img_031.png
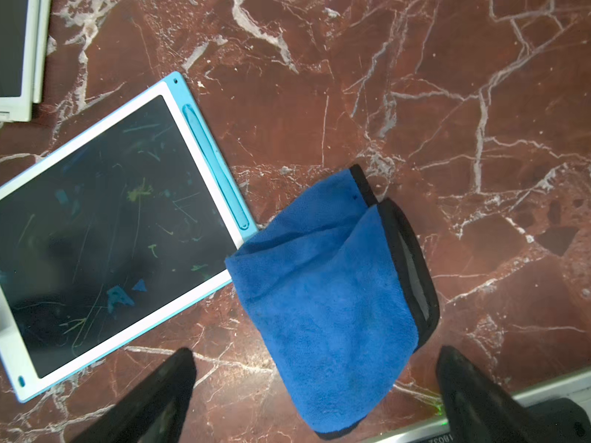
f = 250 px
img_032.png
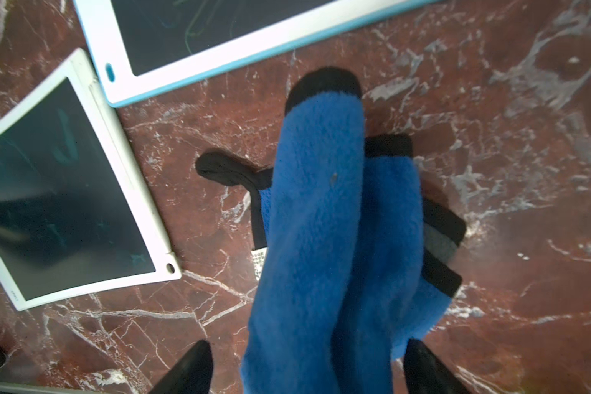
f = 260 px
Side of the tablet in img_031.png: left.
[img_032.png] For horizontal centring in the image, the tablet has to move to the right.
